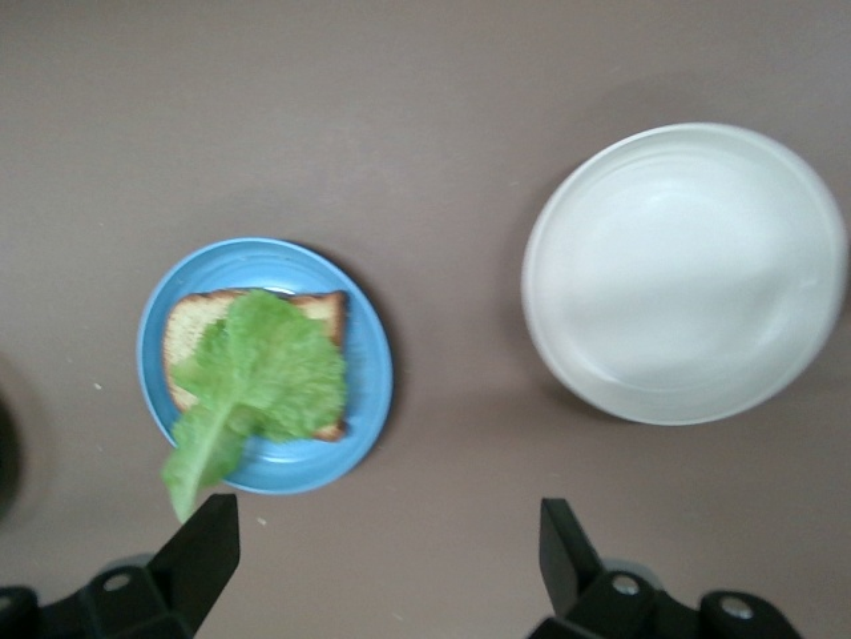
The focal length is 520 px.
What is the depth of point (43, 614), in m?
0.102
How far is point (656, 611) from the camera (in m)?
0.098
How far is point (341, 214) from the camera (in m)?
0.383
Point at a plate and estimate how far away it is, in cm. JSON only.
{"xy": [686, 256], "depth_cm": 34.9}
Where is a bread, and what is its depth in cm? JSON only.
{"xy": [200, 309], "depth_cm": 38.0}
